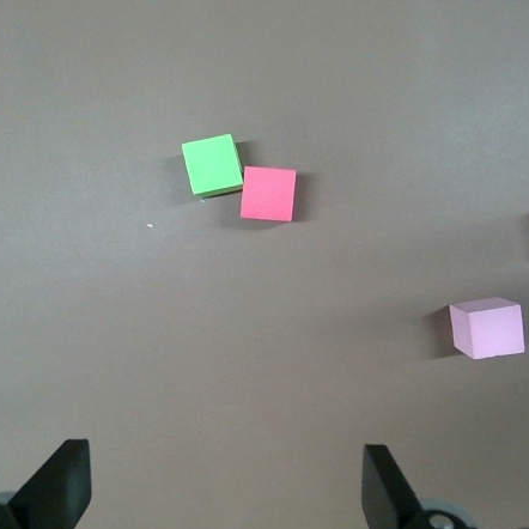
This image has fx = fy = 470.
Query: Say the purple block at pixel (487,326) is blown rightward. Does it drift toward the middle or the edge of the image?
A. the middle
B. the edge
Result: B
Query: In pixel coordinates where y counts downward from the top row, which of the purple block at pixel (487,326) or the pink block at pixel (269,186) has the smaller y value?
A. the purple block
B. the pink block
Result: B
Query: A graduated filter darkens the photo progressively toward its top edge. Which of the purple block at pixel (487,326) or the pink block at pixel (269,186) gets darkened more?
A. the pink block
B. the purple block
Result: A
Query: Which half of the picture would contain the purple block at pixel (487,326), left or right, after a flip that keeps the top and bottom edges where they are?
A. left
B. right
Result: A
